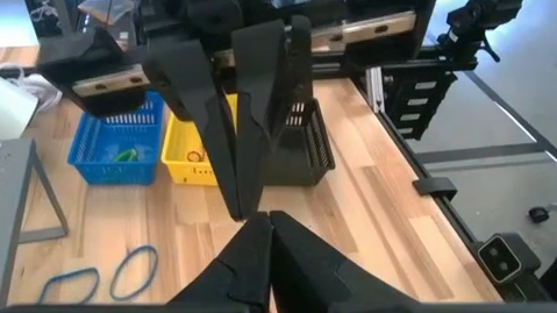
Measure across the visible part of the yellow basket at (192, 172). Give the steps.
Physical size ≈ 9.7 cm
Edge pixels: (170, 121), (194, 184)
Size in pixels = √((194 - 170)² + (184 - 121)²) = 67 px
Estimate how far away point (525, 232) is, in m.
1.563
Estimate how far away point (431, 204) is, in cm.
52.6
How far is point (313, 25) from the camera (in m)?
0.170
